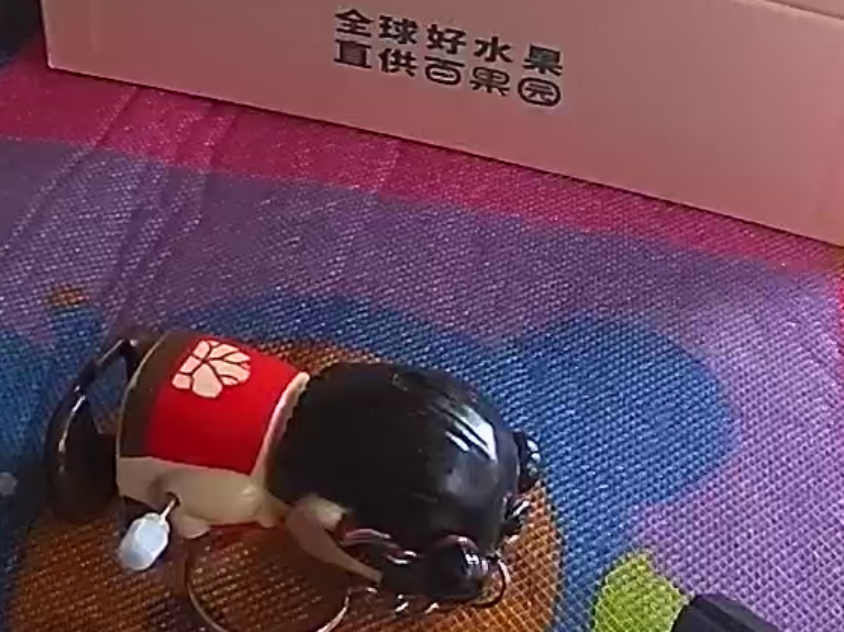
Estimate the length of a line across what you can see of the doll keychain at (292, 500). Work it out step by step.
Actual span ~ 6.8 cm
Endpoints: (45, 462), (514, 535)
Apparent span = sqrt((514 - 45)**2 + (535 - 462)**2) = 475 px
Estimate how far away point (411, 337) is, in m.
0.201
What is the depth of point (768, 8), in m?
0.195
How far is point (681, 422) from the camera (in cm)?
18.6
